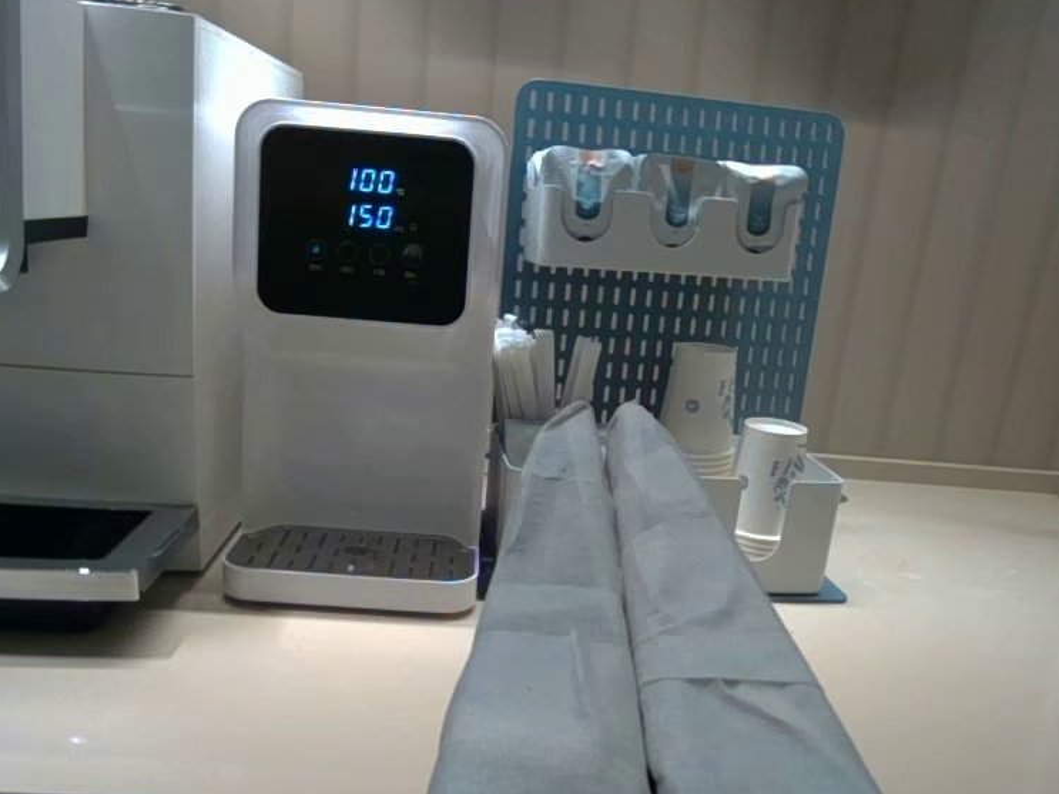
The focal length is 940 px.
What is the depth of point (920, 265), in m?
1.107
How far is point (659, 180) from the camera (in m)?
0.710
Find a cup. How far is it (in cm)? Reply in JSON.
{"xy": [771, 449], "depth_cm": 75.6}
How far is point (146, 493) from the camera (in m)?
0.689
